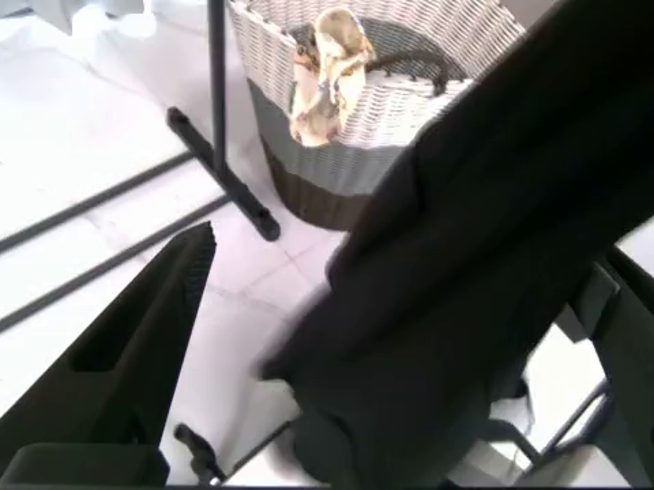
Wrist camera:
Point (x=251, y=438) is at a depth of 0.774m.
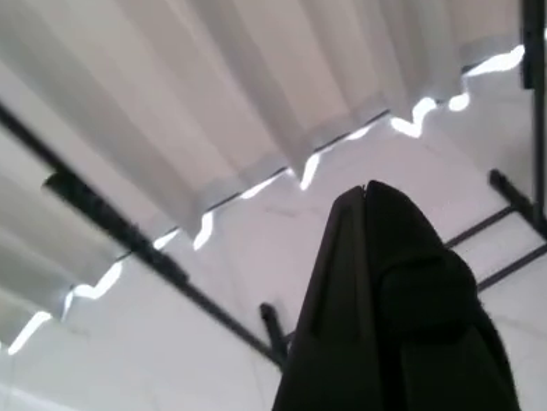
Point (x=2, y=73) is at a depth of 1.108m.
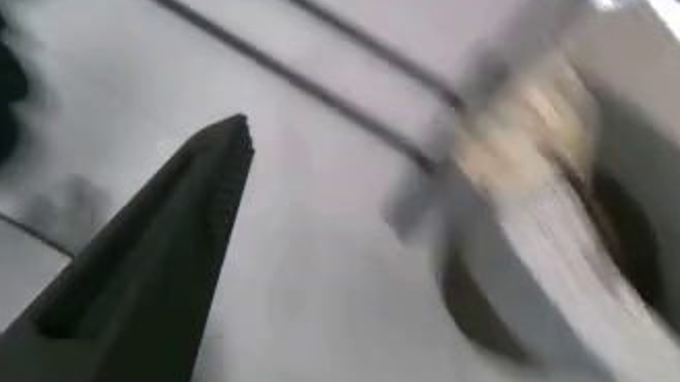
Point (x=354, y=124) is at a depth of 1.156m.
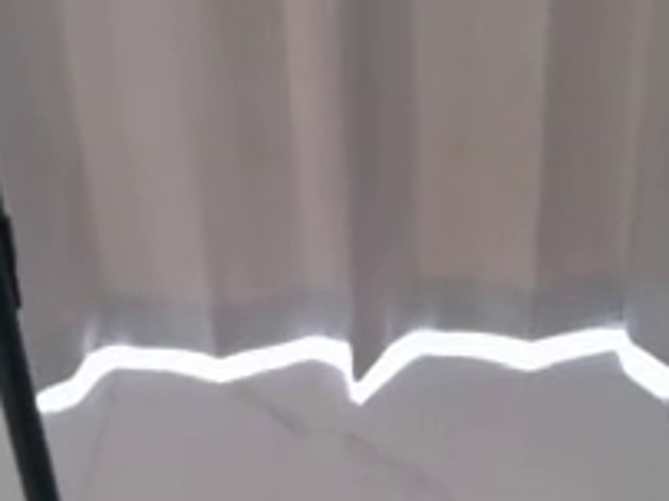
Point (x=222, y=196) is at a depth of 1.399m.
